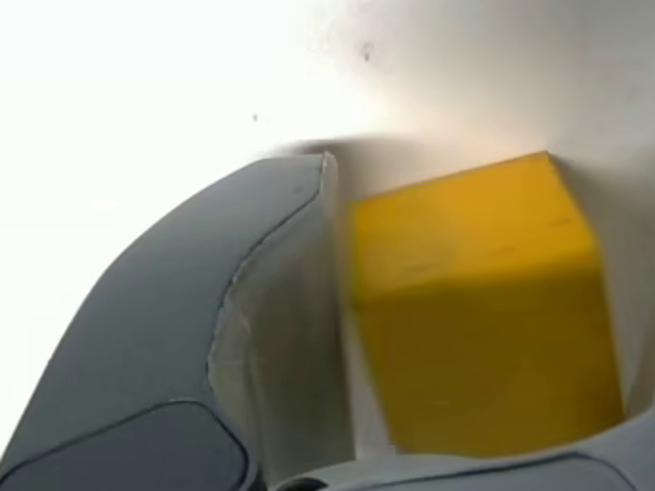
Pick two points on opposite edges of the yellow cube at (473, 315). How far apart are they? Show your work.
True size ≈ 3.9 cm
Endpoints: (362, 342), (606, 285)
Apparent size = √((606 - 362)² + (342 - 285)²) = 251 px
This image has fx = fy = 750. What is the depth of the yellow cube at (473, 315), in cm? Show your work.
Depth = focal length × true size / apparent size = 750 × 3.9 / 251 = 11.7 cm
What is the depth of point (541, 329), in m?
0.119
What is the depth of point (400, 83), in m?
0.145
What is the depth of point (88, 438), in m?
0.072
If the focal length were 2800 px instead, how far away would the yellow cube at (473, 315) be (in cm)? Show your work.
Depth = focal length × true size / apparent size = 2800 × 3.9 / 251 = 43.5 cm
